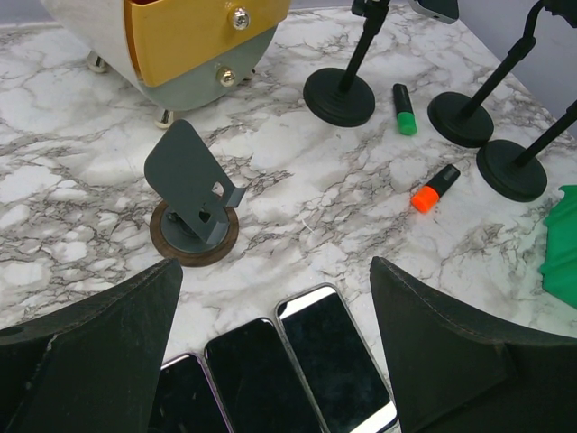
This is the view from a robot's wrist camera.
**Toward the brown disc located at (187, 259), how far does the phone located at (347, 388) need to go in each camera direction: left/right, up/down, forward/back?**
left 161 mm, up 119 mm and forward 31 mm

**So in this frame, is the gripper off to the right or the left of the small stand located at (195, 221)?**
right

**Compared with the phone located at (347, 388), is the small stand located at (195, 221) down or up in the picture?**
up

